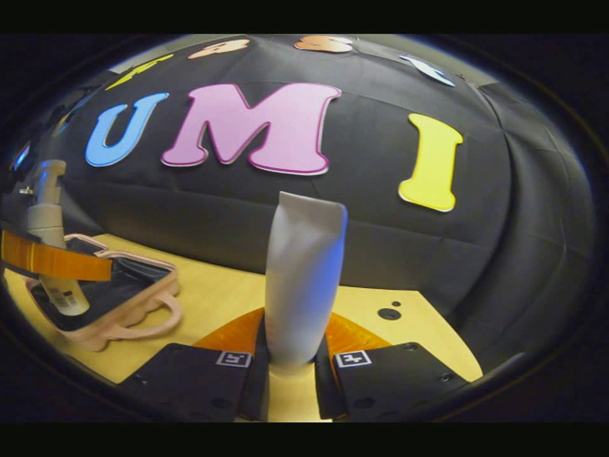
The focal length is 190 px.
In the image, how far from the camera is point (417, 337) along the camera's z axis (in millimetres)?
240

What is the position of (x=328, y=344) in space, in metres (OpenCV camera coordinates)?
(0.014, 0.068, 0.082)

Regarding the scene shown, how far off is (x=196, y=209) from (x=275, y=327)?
1.341ft

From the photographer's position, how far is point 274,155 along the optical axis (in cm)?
34.5

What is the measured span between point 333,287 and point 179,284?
0.376m

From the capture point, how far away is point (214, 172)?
13.98 inches

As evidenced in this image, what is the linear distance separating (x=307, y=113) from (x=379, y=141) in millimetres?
157

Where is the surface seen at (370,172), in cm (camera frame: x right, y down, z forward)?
(14.0, -13.4, 36.8)

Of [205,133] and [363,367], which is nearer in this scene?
[363,367]

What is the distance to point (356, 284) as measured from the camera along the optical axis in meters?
0.477

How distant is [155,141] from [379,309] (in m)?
0.699

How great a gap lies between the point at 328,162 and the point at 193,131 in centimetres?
30.6

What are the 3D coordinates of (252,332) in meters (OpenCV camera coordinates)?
(-0.029, 0.066, 0.091)

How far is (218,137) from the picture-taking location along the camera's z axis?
32.1cm

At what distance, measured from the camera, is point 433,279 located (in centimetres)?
48.2

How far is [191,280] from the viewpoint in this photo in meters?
0.345

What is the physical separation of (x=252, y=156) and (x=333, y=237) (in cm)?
34.1

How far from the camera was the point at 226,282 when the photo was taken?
0.378m

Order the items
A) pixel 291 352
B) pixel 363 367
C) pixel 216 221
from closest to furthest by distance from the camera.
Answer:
pixel 363 367 < pixel 291 352 < pixel 216 221

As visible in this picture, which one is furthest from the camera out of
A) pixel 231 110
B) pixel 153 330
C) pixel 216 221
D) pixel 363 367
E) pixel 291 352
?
pixel 216 221

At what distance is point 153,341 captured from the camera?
13.9cm

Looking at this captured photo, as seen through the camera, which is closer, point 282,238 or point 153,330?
point 282,238

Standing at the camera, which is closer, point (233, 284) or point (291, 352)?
point (291, 352)
